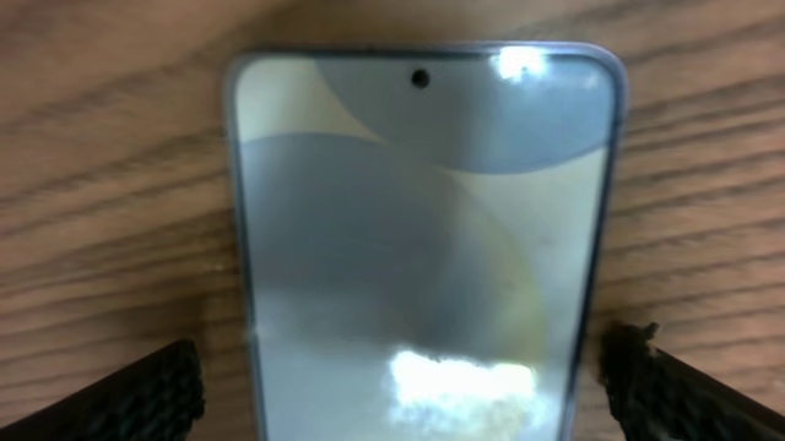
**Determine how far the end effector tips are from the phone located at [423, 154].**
I'd put it at 2.0 in.

